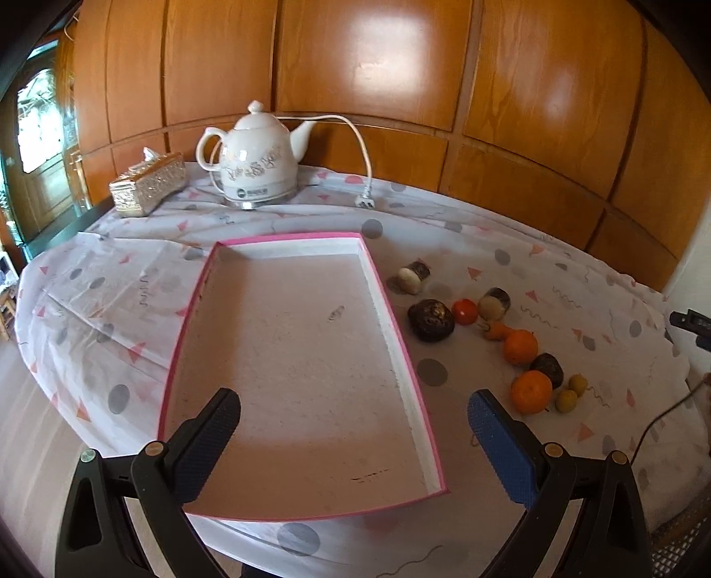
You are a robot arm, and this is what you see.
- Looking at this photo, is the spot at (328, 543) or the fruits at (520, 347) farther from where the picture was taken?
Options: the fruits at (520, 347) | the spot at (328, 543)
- the fruits at (520, 347)
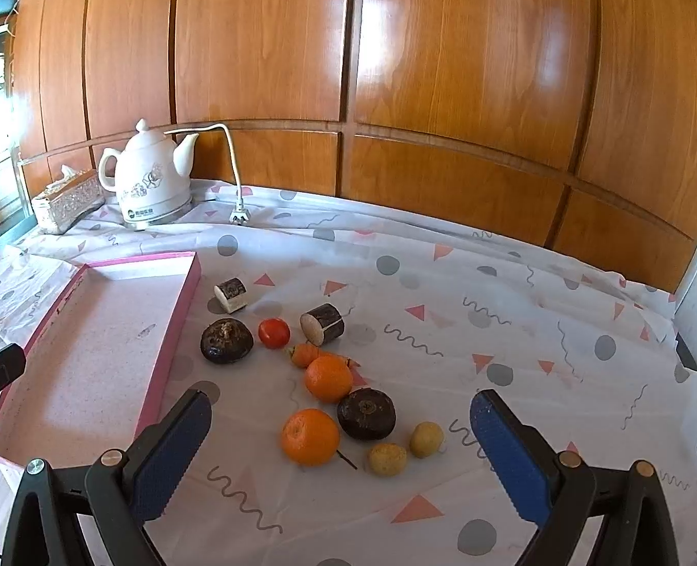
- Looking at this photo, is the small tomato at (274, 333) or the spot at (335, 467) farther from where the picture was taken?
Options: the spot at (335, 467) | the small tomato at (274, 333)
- the small tomato at (274, 333)
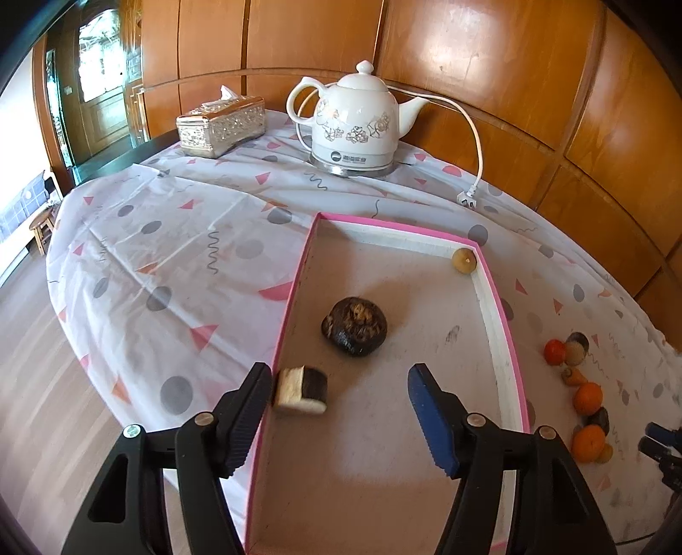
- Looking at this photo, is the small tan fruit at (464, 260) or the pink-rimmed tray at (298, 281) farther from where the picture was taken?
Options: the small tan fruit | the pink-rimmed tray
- the small tan fruit
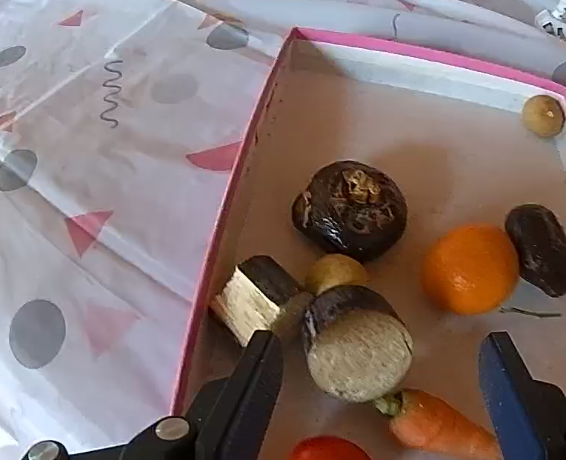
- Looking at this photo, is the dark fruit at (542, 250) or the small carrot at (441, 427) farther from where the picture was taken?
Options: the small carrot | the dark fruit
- the dark fruit
